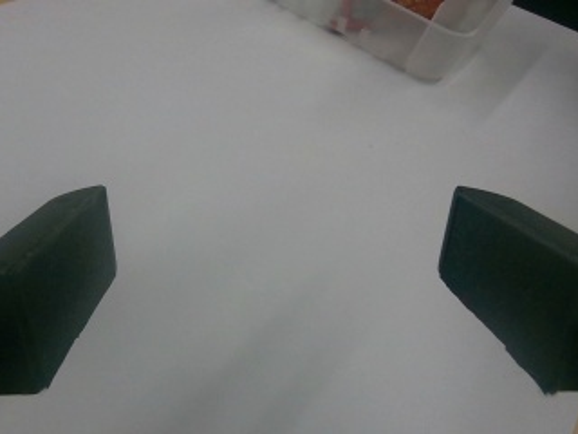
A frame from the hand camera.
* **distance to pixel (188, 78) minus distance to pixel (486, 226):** 22.4cm
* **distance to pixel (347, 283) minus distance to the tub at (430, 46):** -12.0cm
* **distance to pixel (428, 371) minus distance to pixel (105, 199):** 11.6cm
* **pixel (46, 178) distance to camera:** 22.4cm
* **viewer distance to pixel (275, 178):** 26.3cm
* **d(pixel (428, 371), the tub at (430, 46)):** 26.9cm
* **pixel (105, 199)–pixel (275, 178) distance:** 17.9cm
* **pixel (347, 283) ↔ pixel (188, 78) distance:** 20.6cm
